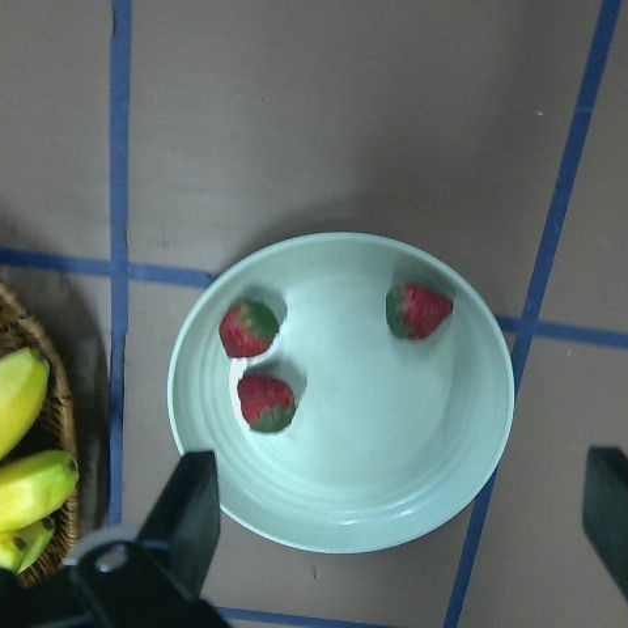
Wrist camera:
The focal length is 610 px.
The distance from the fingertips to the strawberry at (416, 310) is 174 mm.
